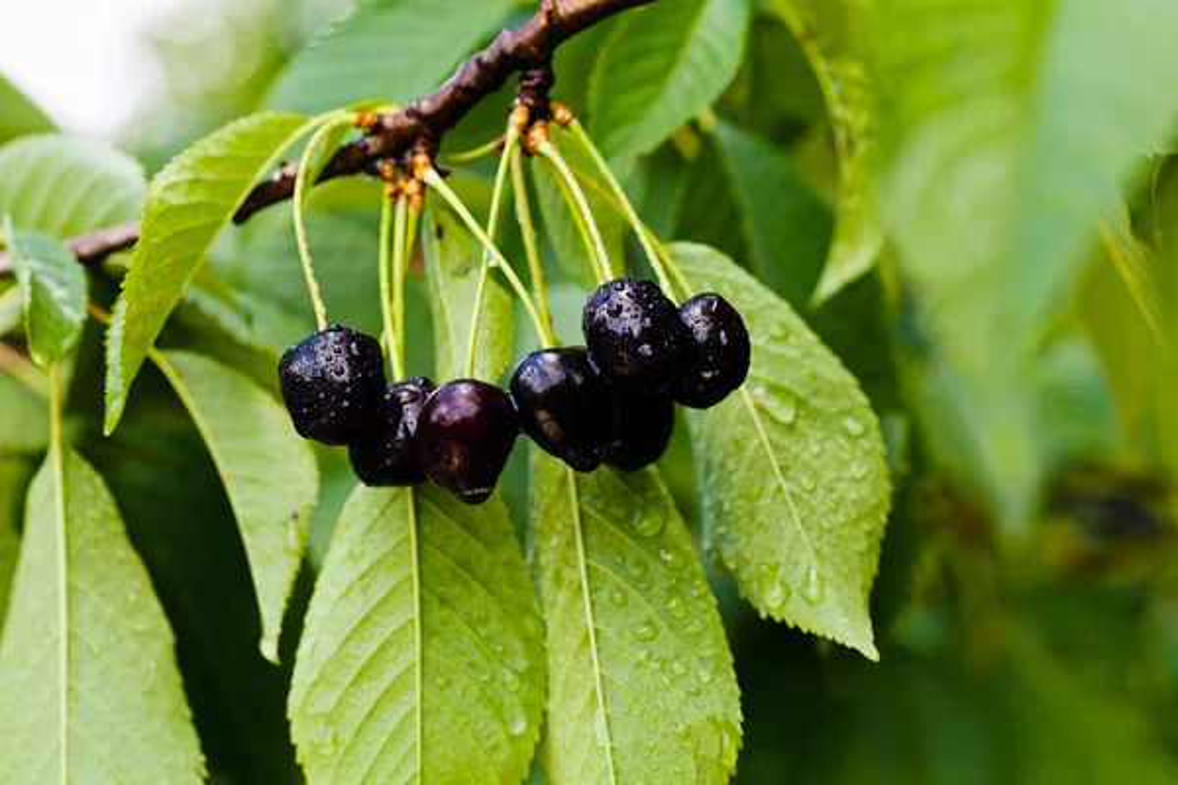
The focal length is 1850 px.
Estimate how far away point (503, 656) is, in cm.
34.3
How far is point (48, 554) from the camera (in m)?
0.393
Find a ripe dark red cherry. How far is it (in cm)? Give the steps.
Pixel: (466, 438)
Opposite edges: (462, 499), (472, 379)
Apparent size = sqrt((472 - 462)**2 + (499 - 379)**2) = 120 px
True size ~ 2.1 cm
Depth = focal length * true size / apparent size = 1850 * 2.1 / 120 = 32.4 cm
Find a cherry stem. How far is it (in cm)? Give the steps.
Pixel: (485, 256)
Opposite edges: (468, 377), (511, 124)
Apparent size = sqrt((511 - 468)**2 + (377 - 124)**2) = 257 px
True size ~ 4.9 cm
Depth = focal length * true size / apparent size = 1850 * 4.9 / 257 = 35.3 cm
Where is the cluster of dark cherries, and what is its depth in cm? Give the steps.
Pixel: (538, 401)
Opposite edges: (295, 428), (747, 358)
Apparent size = sqrt((747 - 295)**2 + (428 - 358)**2) = 457 px
True size ~ 8.0 cm
Depth = focal length * true size / apparent size = 1850 * 8.0 / 457 = 32.4 cm
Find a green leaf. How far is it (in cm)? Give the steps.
Pixel: (792, 468)
Opposite edges: (717, 252), (839, 640)
Apparent size = sqrt((839 - 717)**2 + (640 - 252)**2) = 407 px
True size ~ 7.8 cm
Depth = focal length * true size / apparent size = 1850 * 7.8 / 407 = 35.5 cm
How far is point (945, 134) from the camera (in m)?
0.235
